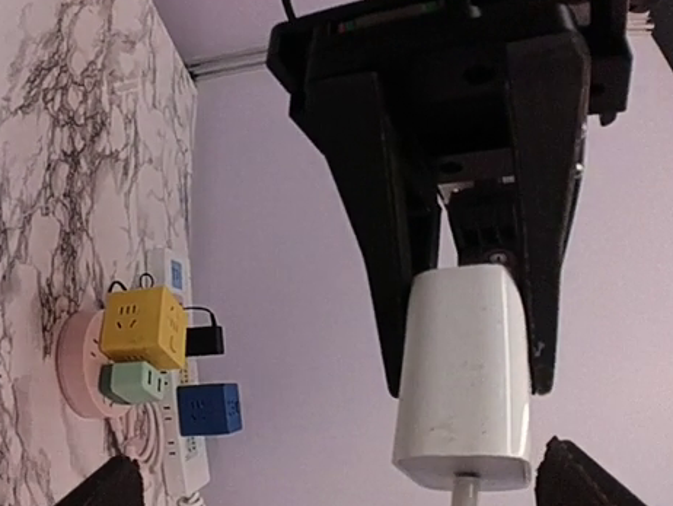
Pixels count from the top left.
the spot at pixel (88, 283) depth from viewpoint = 0.44 m
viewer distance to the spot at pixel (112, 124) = 0.53 m
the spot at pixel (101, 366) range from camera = 0.40 m
